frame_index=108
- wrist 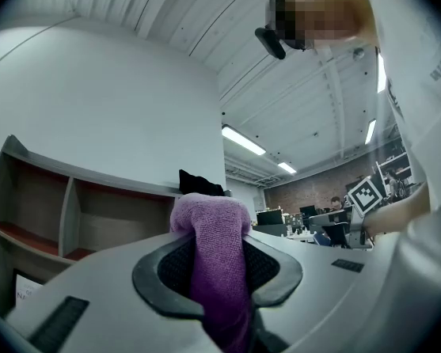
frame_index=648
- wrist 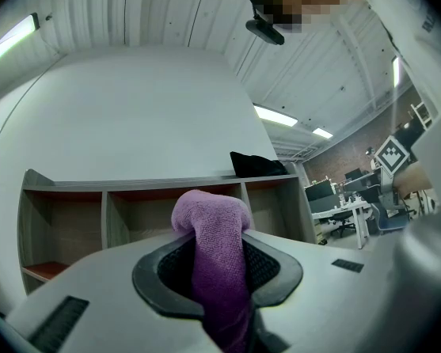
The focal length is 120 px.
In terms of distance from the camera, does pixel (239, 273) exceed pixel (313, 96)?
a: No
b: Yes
a
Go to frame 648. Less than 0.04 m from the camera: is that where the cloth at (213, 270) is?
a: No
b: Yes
a
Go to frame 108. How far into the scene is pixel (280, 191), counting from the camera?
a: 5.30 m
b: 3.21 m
a
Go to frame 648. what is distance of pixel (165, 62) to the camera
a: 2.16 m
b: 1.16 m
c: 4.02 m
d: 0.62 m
d
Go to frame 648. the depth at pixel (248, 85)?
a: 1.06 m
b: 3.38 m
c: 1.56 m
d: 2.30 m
c
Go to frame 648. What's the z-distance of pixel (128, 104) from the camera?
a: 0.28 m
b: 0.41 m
b
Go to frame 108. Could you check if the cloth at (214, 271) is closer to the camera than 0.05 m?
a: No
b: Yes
a
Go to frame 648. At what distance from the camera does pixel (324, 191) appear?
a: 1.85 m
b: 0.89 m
a
